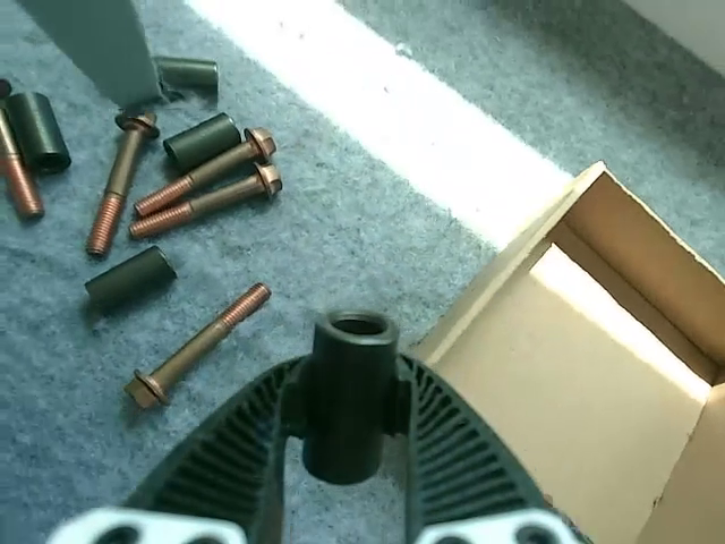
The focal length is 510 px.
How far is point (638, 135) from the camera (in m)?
0.355
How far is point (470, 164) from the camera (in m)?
0.308
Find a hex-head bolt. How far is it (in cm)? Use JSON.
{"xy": [150, 390], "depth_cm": 21.2}
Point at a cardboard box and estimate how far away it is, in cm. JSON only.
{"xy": [582, 345], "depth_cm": 28.6}
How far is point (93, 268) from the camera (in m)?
0.233
